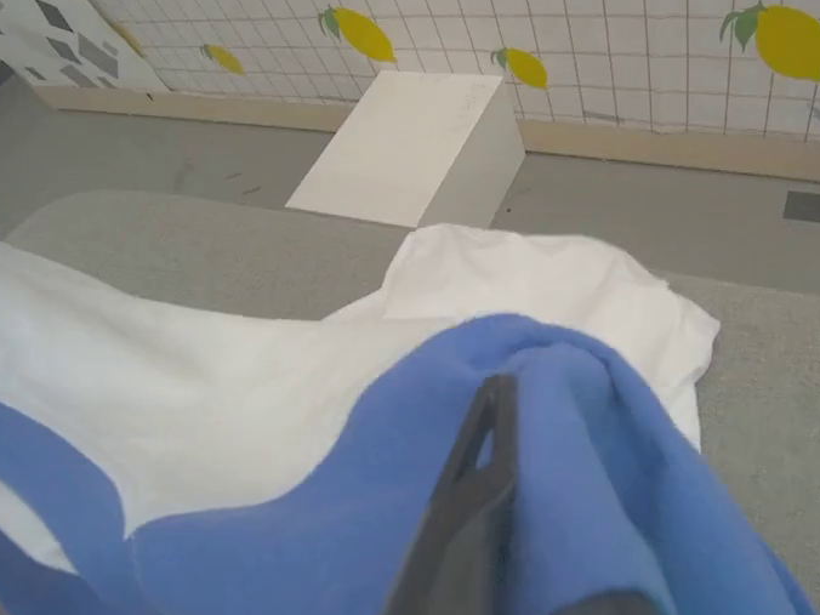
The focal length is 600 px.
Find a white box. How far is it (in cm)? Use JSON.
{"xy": [416, 166], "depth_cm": 80.9}
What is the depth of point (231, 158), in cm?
119.4
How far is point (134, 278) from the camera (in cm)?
46.9
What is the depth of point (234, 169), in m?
1.170
